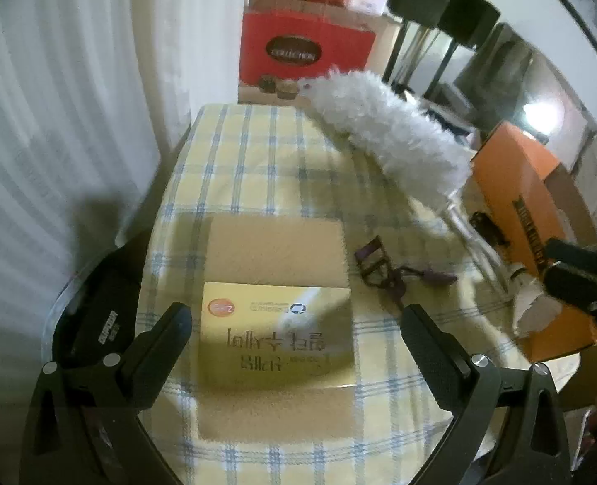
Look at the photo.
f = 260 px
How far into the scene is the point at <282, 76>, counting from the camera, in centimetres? 48.2
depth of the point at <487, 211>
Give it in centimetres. 26.7
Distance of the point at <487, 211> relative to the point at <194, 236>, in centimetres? 34.0
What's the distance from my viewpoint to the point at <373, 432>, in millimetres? 140
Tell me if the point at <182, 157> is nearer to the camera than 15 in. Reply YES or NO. YES
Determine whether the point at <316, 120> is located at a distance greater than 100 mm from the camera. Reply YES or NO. YES
